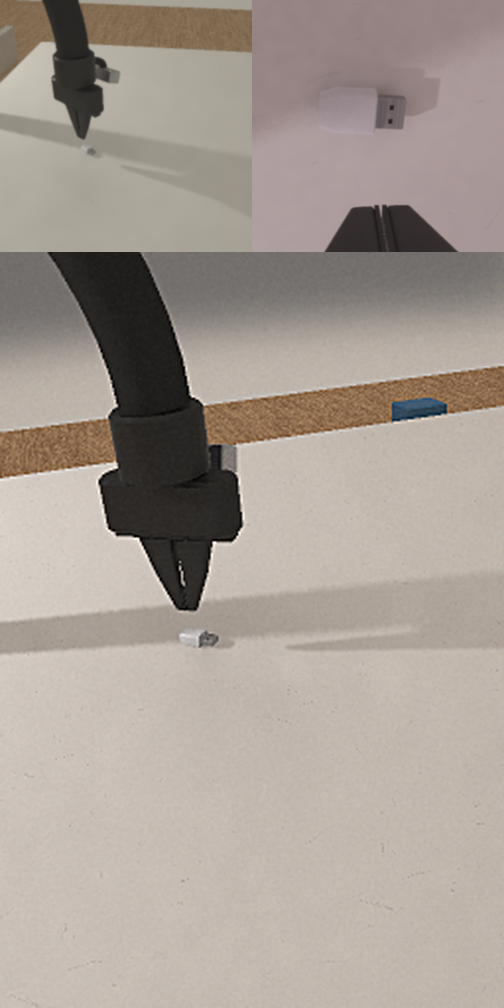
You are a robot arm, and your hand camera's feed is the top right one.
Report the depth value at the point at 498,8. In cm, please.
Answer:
13.5
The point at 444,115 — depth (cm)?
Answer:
14.9
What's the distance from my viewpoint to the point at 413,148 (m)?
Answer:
0.153
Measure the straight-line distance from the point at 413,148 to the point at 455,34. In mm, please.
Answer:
48
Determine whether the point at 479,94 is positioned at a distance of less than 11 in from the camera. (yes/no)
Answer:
yes
